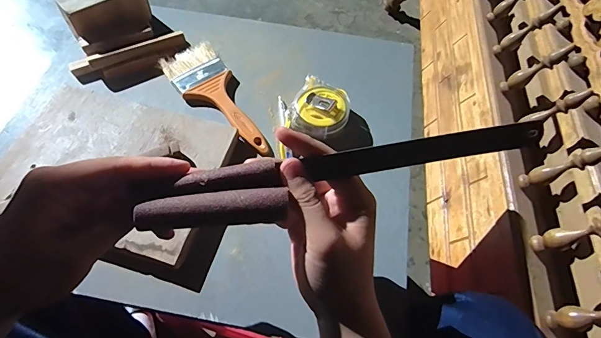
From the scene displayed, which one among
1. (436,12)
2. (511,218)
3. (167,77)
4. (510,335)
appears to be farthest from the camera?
(436,12)

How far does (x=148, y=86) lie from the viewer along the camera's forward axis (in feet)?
1.56

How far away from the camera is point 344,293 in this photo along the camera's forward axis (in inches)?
10.76

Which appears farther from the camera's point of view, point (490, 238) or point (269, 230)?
point (490, 238)

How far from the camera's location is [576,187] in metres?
0.69

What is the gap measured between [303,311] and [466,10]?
2.812 feet

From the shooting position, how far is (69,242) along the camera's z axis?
0.782 feet

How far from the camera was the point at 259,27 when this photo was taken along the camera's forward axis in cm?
53.2

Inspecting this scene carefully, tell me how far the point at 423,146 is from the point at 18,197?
10.70 inches

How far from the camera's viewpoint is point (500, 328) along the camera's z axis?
346 mm

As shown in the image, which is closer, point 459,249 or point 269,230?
point 269,230

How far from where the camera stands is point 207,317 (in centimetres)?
33.4

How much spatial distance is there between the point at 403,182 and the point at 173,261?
24.7 centimetres

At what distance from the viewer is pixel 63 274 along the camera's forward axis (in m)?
0.24

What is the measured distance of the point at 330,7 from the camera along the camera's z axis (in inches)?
54.81

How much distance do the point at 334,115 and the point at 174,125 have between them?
0.18m

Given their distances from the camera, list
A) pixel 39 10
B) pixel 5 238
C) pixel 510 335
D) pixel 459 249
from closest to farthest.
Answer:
pixel 5 238
pixel 510 335
pixel 459 249
pixel 39 10

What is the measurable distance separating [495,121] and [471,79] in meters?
0.13

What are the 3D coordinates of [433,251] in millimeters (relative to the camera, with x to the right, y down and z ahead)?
(252, 156, 711)

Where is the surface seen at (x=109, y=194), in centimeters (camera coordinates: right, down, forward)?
(-12.5, 1.7, 24.6)

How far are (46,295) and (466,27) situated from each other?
36.84 inches

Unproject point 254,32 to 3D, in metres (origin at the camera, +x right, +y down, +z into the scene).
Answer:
(-0.064, -0.191, 0.526)

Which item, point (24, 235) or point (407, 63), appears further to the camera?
point (407, 63)
